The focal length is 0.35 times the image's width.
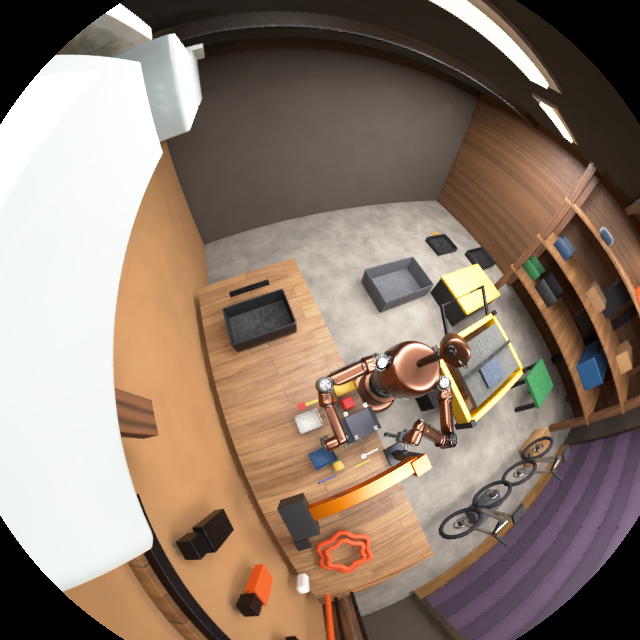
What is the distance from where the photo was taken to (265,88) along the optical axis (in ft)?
5.149

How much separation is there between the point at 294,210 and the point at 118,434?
3910 mm

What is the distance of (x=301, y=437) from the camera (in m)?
1.439

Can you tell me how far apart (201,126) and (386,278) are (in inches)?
126.47

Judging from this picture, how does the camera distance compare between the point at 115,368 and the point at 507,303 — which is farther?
the point at 507,303

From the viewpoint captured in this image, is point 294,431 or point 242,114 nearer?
point 294,431

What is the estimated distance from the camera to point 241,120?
184.7 cm

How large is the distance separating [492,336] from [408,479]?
1.833 meters

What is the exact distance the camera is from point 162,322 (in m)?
1.141

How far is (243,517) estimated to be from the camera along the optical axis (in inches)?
38.88

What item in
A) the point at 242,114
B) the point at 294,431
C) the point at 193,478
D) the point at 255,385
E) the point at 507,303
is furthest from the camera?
the point at 507,303

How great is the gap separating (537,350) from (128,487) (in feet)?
16.071

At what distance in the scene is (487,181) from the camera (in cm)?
295.2

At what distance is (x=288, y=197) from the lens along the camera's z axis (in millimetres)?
3204

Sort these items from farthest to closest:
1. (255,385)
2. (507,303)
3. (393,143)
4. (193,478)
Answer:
(507,303) > (393,143) > (255,385) > (193,478)

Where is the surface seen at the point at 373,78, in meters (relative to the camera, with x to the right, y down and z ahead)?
(0.718, -3.242, 1.712)

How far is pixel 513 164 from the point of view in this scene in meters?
2.242

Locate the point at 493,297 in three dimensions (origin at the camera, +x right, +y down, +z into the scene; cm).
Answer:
(256.0, -33.2, 263.9)

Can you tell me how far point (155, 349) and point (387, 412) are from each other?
2252mm

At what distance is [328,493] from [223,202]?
142.52 inches

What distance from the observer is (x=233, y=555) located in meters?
0.612

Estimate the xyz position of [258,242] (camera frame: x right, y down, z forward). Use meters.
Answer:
(-0.967, -1.218, 3.322)

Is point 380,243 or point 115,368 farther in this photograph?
point 380,243
